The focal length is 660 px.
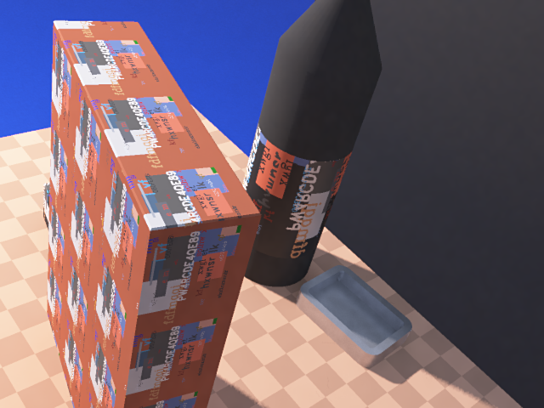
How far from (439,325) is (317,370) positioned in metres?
0.407

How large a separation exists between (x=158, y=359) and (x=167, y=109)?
132mm

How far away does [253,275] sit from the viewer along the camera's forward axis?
64.4 cm

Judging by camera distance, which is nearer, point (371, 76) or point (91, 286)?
point (91, 286)

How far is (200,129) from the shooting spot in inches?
13.54

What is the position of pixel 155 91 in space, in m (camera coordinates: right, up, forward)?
(-0.064, 0.062, 0.363)

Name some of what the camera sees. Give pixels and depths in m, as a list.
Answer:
- box (138, 226): 0.293 m
- tray (354, 315): 0.640 m

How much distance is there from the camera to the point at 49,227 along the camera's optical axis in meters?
0.500

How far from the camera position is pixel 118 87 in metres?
0.357

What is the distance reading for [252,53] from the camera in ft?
9.468

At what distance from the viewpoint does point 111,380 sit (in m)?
0.375

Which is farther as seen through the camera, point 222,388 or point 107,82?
point 222,388

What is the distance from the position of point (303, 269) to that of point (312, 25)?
0.249 metres

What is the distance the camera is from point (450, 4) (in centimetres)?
78.6

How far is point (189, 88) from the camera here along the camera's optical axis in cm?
253.4

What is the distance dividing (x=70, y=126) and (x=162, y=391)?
163 mm

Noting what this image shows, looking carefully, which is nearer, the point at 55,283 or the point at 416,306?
the point at 55,283

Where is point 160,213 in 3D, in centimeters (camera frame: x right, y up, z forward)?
(-4.9, -0.4, 28.6)
